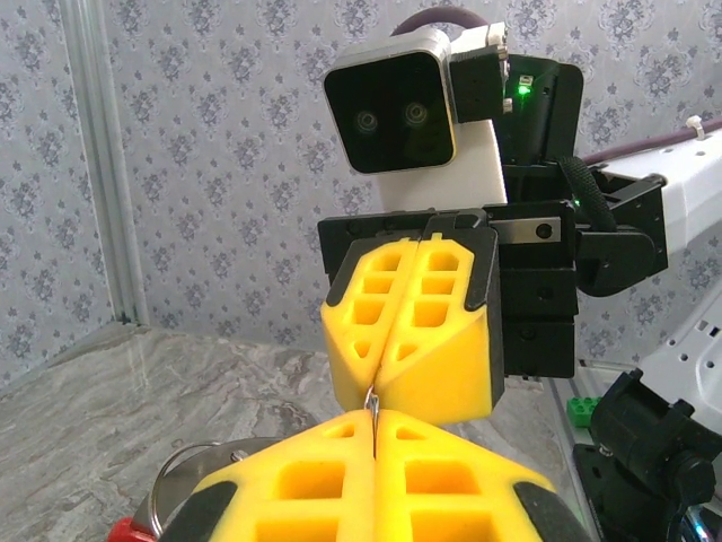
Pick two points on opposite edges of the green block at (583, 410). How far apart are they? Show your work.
True size ≈ 3.8 cm
Opposite edges: (583, 398), (583, 427)
Size in the image = 427 - 398 = 29 px
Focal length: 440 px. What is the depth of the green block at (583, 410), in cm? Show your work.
Depth = focal length · true size / size in the image = 440 · 3.8 / 29 = 57.7 cm
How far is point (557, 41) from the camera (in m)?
0.58
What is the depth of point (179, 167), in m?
0.73
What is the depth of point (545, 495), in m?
0.06
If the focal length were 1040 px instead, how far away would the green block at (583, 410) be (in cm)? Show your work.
Depth = focal length · true size / size in the image = 1040 · 3.8 / 29 = 136.3 cm
